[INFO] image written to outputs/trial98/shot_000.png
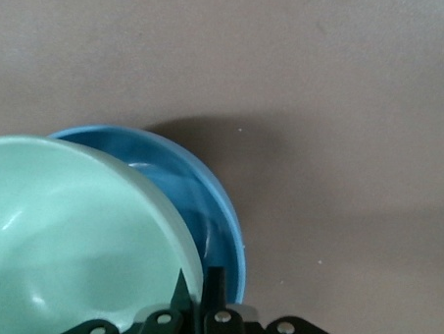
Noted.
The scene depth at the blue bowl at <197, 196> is 20 cm.
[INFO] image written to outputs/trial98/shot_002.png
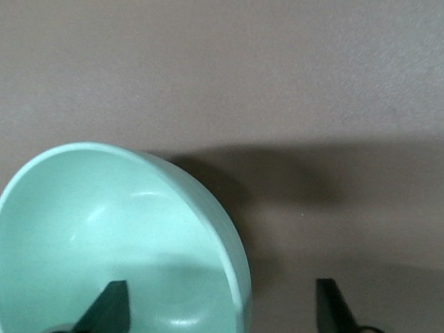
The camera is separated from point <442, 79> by 14 cm.
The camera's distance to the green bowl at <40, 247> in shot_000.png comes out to 18 cm.
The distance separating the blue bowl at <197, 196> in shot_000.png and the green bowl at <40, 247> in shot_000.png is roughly 8 cm.
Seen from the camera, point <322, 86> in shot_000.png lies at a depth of 20 cm.
